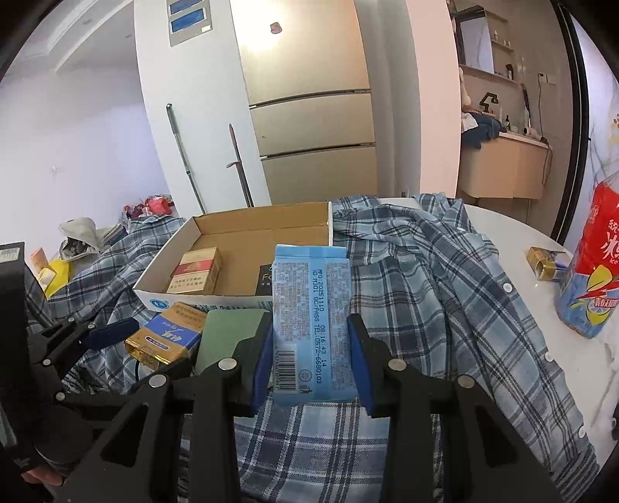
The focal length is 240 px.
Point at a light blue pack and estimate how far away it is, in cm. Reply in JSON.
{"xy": [312, 369], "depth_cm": 9.9}
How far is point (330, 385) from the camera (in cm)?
9.7
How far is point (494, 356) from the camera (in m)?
0.14
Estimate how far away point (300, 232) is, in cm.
35.8
